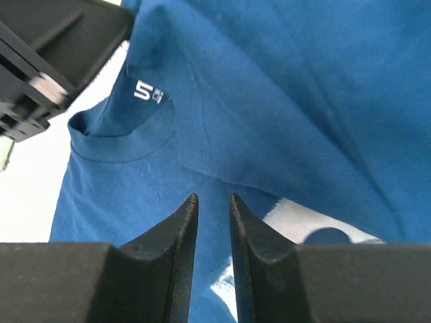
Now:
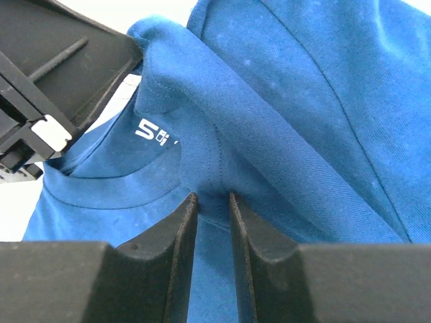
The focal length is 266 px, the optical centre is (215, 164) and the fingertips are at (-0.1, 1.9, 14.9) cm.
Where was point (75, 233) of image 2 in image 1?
[96, 183]
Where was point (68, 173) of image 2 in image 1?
[87, 133]
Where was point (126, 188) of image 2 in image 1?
[132, 144]
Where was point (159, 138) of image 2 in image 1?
[155, 97]
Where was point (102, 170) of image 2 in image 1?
[111, 128]
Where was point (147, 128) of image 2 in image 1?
[143, 89]
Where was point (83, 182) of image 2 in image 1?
[98, 140]
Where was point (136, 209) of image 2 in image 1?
[141, 161]
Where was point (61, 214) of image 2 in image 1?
[84, 169]
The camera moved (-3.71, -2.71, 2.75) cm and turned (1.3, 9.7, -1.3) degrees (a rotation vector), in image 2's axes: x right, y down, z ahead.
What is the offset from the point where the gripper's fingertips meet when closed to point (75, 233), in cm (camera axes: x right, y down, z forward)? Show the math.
Same point in image 1: (96, 183)
Lens distortion: small
Without the rotation = (96, 183) rotated by (-1.3, -9.7, 1.3) degrees = (36, 188)
Disparity in y = 188 - 233 = -45 px
Pixels from centre = 188 - 164 = 24 px
Depth = (focal length · move down - pixels from centre · move ahead) / disparity = (266 · (-2.71) - 24 · 2.75) / (-45) = (-720.86 - 66) / (-45) = -786.86 / (-45) = 17.5 cm
Right of the camera = (x - centre x) · depth / focal length = (75 - 215) · 17.5 / 266 = -9.2 cm
Down from the camera = (y - centre y) · depth / focal length = (233 - 164) · 17.5 / 266 = 4.5 cm
From the fingertips = (right, down, depth) - fingertips = (-9.2, 4.5, 17.5) - (-0.1, 1.9, 14.9) = (-9.1, 2.6, 2.6) cm
If I closed now, would that point be between the fingertips? no
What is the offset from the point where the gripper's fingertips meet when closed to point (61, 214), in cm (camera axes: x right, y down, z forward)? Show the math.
Same point in image 1: (84, 169)
Lens distortion: small
Without the rotation = (84, 169) rotated by (-1.3, -9.7, 1.3) degrees = (22, 172)
Disparity in y = 172 - 214 = -42 px
Pixels from centre = 172 - 164 = 8 px
Depth = (focal length · move down - pixels from centre · move ahead) / disparity = (266 · (-2.71) - 8 · 2.75) / (-42) = (-720.86 - 22) / (-42) = -742.86 / (-42) = 17.7 cm
Right of the camera ≈ -10.4 cm
Down from the camera ≈ 3.4 cm
From the fingertips = (right, down, depth) - fingertips = (-10.4, 3.4, 17.7) - (-0.1, 1.9, 14.9) = (-10.3, 1.5, 2.8) cm
If I closed now, would that point be between the fingertips? no
